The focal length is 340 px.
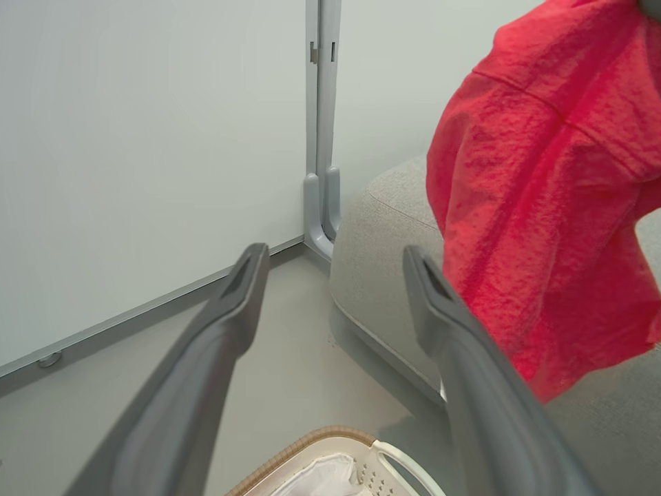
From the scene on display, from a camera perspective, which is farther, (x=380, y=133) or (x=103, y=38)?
(x=380, y=133)

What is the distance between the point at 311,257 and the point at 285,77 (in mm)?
455

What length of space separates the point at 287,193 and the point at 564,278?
2.114ft

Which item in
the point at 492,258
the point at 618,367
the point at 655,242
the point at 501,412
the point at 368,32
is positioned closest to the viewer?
the point at 501,412

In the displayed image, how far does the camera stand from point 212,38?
0.533 meters

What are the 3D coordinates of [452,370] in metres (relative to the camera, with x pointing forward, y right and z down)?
(0.076, 0.028, 0.028)

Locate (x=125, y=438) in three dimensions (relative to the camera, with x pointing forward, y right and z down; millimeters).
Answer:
(54, -35, 33)

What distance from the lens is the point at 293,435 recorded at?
53.8cm

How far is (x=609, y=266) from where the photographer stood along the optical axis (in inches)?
7.91

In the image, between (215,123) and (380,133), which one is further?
(380,133)

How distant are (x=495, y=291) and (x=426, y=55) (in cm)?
85.1

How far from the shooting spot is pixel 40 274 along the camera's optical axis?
0.518 m

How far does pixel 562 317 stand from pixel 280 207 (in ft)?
2.112

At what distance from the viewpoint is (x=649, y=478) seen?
11.77 inches

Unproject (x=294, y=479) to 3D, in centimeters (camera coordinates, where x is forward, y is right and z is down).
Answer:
(40.5, -4.5, 29.5)

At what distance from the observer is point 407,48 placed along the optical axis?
31.90 inches

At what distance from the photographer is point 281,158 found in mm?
726

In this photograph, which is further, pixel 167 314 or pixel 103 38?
pixel 167 314

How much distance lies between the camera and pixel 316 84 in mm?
701

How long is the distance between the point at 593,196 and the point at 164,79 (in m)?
0.572

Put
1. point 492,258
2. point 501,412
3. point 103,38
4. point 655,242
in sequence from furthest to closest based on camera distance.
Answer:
point 103,38
point 655,242
point 492,258
point 501,412

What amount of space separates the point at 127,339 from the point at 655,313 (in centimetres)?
80.3

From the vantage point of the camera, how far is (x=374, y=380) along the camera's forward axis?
63.4 centimetres
